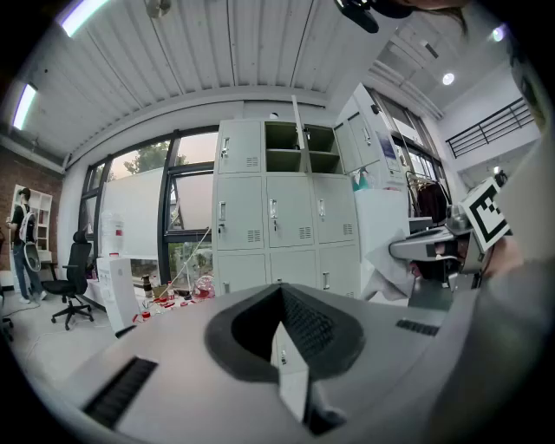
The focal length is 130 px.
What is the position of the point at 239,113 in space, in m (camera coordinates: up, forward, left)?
(1.438, 1.410, 0.511)

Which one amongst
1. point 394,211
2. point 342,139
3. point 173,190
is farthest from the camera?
point 173,190

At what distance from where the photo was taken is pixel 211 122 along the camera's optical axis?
5.335 feet

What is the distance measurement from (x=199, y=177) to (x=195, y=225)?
670 mm

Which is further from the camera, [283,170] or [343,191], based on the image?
[283,170]

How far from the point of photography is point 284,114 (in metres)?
1.47

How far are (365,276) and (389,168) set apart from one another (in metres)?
1.53

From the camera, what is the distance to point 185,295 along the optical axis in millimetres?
1178

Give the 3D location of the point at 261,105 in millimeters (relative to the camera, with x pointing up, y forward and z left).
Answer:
(1609, 1457, 233)

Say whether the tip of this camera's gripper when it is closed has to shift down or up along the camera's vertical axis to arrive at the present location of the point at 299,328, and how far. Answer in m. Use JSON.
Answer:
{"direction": "down", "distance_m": 0.022}

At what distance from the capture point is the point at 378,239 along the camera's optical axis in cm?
71.0

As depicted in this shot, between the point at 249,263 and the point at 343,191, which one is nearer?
the point at 249,263

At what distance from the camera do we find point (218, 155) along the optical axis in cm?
75.1

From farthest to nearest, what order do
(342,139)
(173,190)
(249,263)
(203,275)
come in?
(173,190) → (203,275) → (342,139) → (249,263)

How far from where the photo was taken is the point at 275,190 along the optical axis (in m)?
0.75

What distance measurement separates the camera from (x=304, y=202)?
2.486 ft

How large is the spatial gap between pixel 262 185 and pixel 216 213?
1.025 ft

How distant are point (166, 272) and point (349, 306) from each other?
2024 mm

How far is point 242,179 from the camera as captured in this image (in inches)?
29.19

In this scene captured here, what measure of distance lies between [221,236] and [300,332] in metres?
0.69

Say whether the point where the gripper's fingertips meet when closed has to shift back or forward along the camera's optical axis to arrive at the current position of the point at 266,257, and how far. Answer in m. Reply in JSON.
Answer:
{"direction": "forward", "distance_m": 0.583}

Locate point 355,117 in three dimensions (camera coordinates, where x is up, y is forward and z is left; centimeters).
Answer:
(74.3, 70.7, -55.5)

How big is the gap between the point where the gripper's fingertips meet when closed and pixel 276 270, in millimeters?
617

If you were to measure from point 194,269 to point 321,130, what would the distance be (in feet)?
6.34

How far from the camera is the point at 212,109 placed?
4.657ft

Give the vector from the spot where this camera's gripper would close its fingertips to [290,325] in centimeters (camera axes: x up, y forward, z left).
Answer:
(-2.9, -2.3, -0.1)

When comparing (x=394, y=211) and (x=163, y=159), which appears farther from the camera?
(x=163, y=159)
